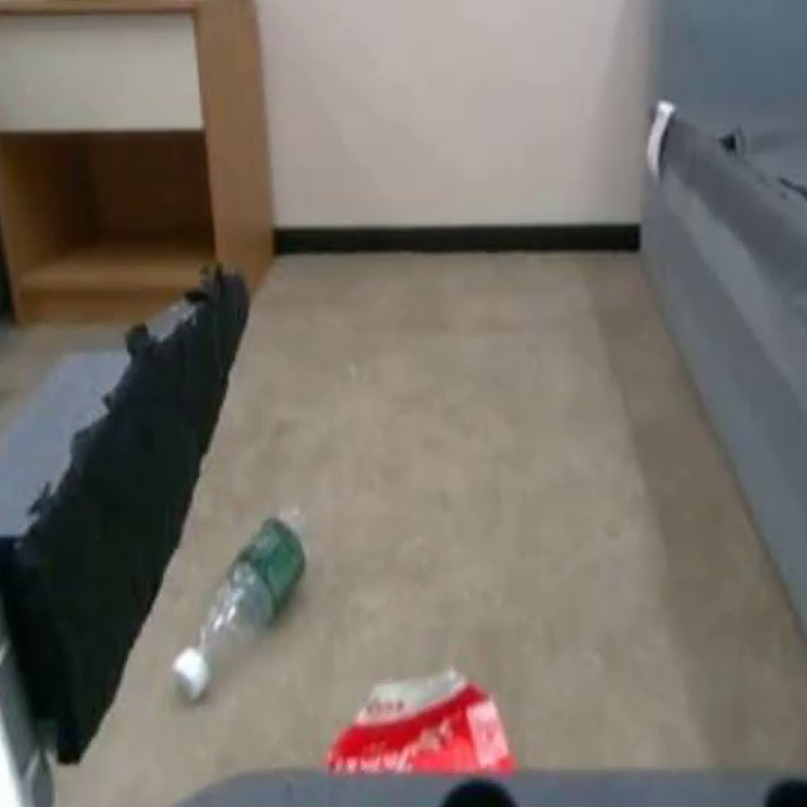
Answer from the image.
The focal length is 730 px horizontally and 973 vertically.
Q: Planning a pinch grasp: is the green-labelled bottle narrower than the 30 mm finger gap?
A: No
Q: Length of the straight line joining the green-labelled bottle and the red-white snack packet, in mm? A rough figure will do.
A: Approximately 222 mm
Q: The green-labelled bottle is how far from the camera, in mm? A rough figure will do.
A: Approximately 713 mm
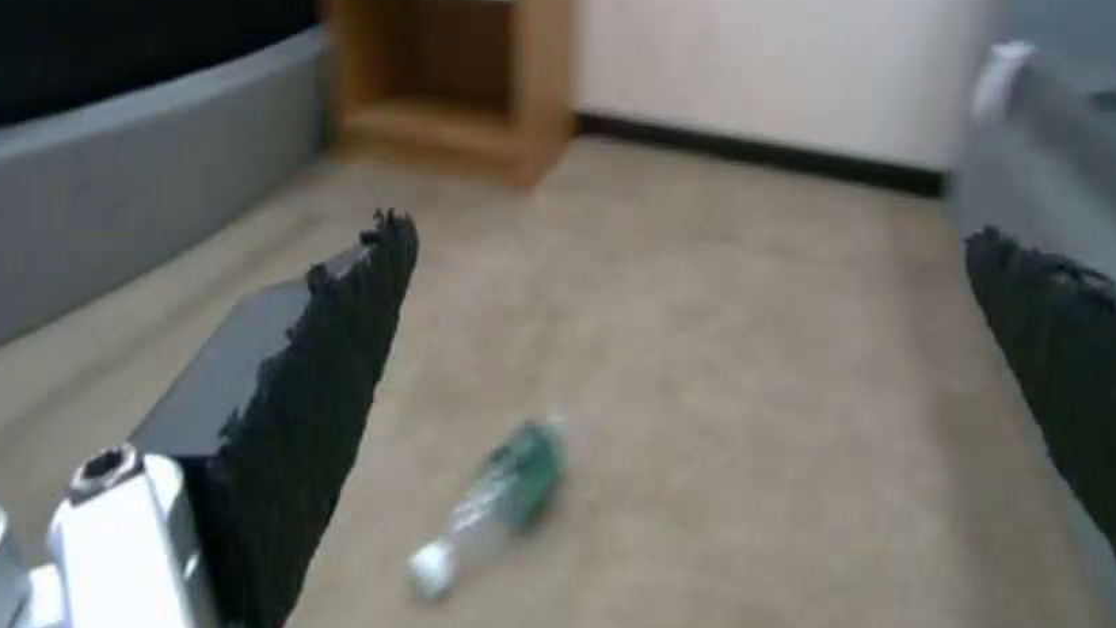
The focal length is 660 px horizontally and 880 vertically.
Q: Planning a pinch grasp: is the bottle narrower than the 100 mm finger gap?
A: Yes
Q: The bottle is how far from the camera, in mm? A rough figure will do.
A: Approximately 594 mm
